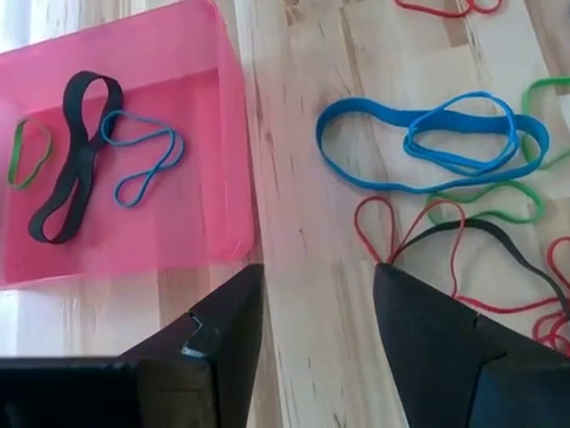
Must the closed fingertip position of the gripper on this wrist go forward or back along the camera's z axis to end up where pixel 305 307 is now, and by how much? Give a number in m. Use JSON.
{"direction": "forward", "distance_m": 0.159}

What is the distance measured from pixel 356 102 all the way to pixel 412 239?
0.359 ft

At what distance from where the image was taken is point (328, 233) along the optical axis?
0.906 ft

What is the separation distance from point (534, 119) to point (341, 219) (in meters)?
0.14

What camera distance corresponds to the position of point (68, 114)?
314mm

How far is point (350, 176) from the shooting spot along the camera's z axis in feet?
0.92

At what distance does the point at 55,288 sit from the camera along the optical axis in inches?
12.76

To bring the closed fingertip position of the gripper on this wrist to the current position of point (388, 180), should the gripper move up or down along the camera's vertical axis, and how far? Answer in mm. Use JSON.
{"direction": "up", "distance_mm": 44}

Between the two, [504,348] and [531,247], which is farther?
[531,247]

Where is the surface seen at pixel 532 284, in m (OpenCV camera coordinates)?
(0.155, 0.044, 0.235)

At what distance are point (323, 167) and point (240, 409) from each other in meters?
0.23

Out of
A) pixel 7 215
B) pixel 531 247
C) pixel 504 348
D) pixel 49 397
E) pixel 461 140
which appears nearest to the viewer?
pixel 49 397

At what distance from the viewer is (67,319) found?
314mm

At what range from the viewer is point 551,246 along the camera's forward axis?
23.6cm

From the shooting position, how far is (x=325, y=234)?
0.907ft

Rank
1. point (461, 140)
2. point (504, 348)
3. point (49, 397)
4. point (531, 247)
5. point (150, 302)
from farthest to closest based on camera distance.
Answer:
point (150, 302) > point (461, 140) > point (531, 247) > point (504, 348) > point (49, 397)

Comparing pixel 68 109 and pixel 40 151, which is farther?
pixel 40 151

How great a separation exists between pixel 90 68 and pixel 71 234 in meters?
0.14

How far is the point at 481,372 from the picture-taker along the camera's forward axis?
0.06 meters

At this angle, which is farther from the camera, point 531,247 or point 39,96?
point 39,96

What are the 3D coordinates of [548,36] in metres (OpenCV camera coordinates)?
(0.188, -0.127, 0.269)

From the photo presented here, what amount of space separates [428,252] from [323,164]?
9.8 centimetres

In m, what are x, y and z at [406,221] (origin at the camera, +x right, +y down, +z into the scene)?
(0.084, 0.005, 0.264)

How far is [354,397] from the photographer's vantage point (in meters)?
0.25

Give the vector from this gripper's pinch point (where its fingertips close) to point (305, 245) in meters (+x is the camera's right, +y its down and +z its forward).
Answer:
(0.003, 0.003, 0.169)

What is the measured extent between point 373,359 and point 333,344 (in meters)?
0.03

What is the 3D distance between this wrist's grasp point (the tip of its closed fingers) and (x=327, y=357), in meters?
0.17
